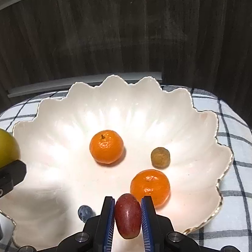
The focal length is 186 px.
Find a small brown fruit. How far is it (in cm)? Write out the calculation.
Position in the image: (160, 158)
Edges: (150, 158), (170, 158)
Size in pixels = 170 - 150 = 20 px
True size ~ 2.5 cm
Distance from the camera = focal length * true size / size in pixels = 186 * 2.5 / 20 = 23.2 cm
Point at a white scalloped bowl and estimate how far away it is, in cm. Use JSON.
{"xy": [52, 125], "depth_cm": 28.3}
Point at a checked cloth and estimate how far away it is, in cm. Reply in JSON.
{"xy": [251, 186], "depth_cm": 21.2}
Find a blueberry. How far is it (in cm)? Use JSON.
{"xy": [85, 213], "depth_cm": 19.6}
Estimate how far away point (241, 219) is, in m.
0.18
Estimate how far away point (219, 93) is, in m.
0.56
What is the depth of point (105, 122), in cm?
30.7
